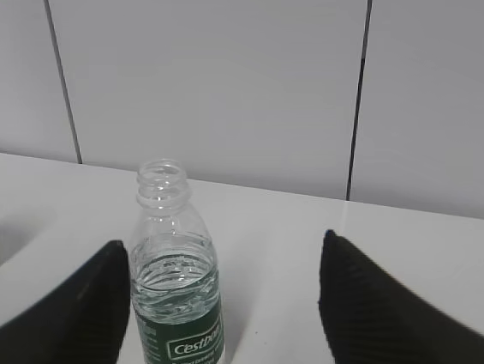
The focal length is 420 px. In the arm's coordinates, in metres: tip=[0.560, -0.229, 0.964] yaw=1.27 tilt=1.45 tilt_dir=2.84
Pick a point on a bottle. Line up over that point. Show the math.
Bottle: at (176, 318)
Where the gripper would land: below the picture
Offset right in the picture ≈ -0.033 m
Offset up in the picture ≈ 0.092 m
Picture right, in the arm's axes = (cos(yaw), sin(yaw)) = (cos(1.27), sin(1.27)) = (0.296, 0.955)
Picture up, in the arm's axes = (-sin(yaw), cos(yaw)) = (-0.955, 0.296)
Move = offset right × picture right + offset up × picture up = -0.033 × (0.296, 0.955) + 0.092 × (-0.955, 0.296) = (-0.098, -0.004) m
New position = tip + move = (0.560, -0.229) + (-0.098, -0.004) = (0.462, -0.233) m
Distance to move = √((-0.098)² + (-0.004)²) = 0.098 m
Lined up before the move (within 0.02 m)? 0.098 ≥ 0.02, so no
